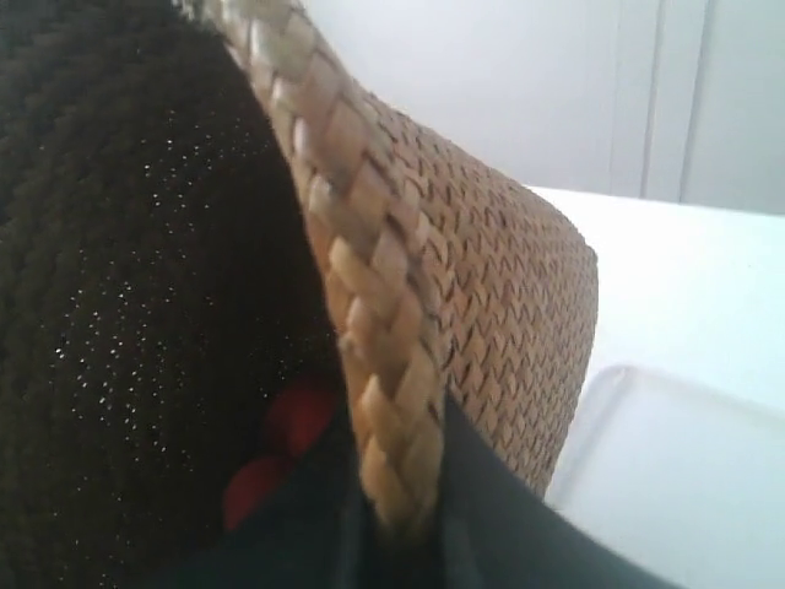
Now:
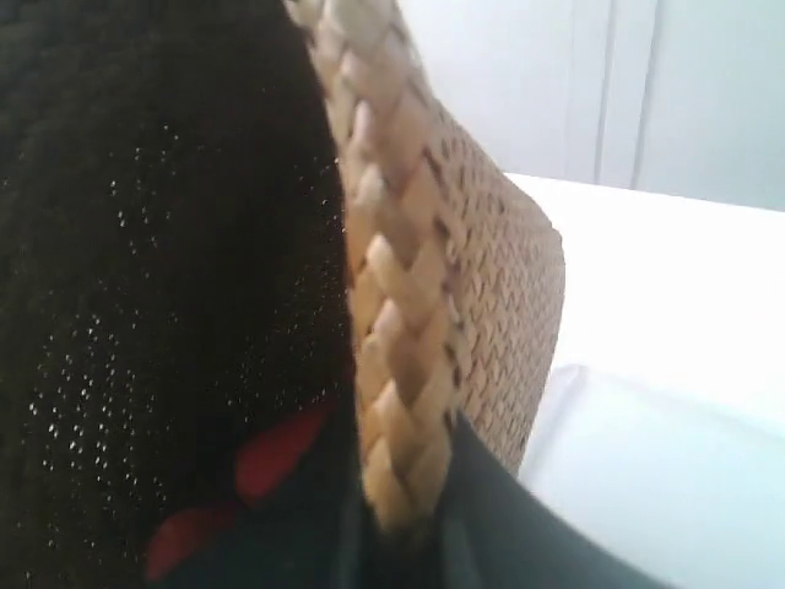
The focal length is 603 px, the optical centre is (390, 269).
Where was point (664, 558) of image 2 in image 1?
[708, 554]
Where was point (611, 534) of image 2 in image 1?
[656, 529]
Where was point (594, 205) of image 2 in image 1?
[640, 218]
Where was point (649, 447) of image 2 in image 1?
[695, 449]
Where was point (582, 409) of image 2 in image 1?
[627, 411]
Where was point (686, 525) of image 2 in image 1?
[731, 524]
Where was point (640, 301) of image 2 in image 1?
[687, 310]
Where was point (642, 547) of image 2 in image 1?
[686, 543]
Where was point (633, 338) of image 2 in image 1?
[679, 345]
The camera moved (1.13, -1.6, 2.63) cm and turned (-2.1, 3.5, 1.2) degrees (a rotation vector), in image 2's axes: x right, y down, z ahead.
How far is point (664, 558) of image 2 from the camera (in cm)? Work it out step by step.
Match in image 1: (708, 554)
Lens distortion: small
With the camera's turn undone = (708, 554) rotated by (2.1, -3.5, -1.2) degrees = (663, 514)
Disparity in y = 514 − 558 = -44 px
Pixels from centre = 514 − 269 = 245 px
Depth = (focal length × move down − pixels from centre × move ahead) / disparity = (603 × (-1.6) − 245 × 2.63) / (-44) = (-964.8 − 644.35) / (-44) = -1609.15 / (-44) = 36.6 cm
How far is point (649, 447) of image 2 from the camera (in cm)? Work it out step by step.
Match in image 1: (695, 449)
Lens distortion: small
With the camera's turn undone = (695, 449) rotated by (2.1, -3.5, -1.2) degrees = (651, 415)
Disparity in y = 415 − 447 = -32 px
Pixels from centre = 415 − 269 = 146 px
Depth = (focal length × move down − pixels from centre × move ahead) / disparity = (603 × (-1.6) − 146 × 2.63) / (-32) = (-964.8 − 383.98) / (-32) = -1348.78 / (-32) = 42.1 cm
